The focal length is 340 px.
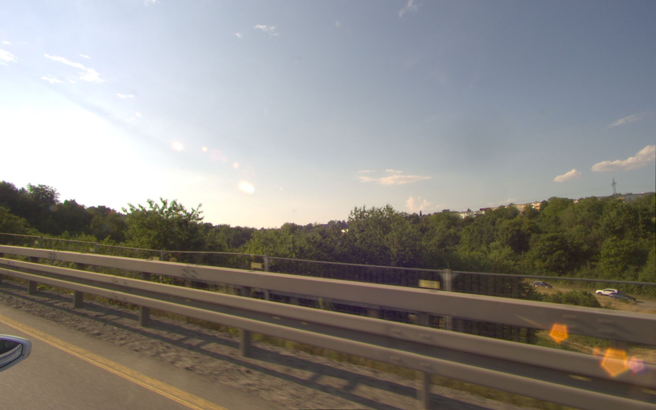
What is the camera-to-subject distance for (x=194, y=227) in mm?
19670

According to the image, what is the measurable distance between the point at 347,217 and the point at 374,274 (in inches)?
446

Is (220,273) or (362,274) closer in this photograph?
(220,273)

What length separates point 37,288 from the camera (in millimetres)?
6988

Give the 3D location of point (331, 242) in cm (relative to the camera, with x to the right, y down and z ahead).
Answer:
(24, 231, 2590)

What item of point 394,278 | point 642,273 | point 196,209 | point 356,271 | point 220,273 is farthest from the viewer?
point 642,273

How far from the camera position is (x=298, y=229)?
100 ft

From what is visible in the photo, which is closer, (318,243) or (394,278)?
(318,243)

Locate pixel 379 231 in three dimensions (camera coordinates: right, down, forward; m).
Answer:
(4.79, 1.82, 31.53)

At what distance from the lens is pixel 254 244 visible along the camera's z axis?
28.5m

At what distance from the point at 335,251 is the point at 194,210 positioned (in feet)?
32.3

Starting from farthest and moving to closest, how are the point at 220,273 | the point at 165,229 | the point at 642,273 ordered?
the point at 642,273
the point at 220,273
the point at 165,229

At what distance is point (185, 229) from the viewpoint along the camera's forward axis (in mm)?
21240

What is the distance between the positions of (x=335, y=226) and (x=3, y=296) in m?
20.8

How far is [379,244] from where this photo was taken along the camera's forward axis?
30.3m

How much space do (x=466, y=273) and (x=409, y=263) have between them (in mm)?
7151

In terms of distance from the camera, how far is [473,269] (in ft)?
101

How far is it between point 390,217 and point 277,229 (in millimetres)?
12855

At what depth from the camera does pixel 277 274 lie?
2055 centimetres

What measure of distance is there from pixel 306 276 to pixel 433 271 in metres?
13.0

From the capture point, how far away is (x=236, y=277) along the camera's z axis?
20.7 m

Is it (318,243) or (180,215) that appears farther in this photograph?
(318,243)

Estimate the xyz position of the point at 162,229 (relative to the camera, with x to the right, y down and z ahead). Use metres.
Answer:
(-9.89, 1.07, 19.99)
